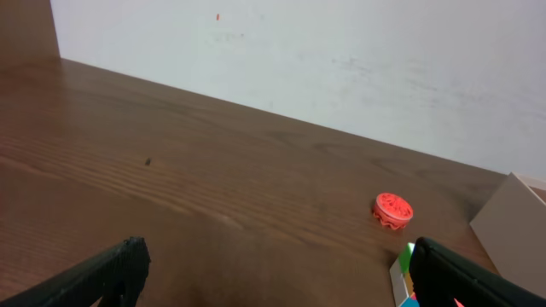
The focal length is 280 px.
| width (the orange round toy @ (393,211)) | 1.8 inches |
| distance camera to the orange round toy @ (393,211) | 14.8 inches |
